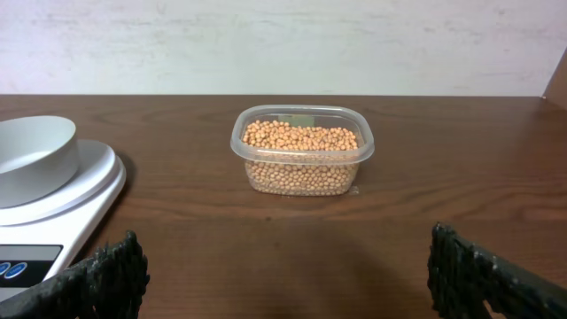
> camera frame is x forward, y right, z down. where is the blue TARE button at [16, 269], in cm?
24.0, -22.2, 9.4
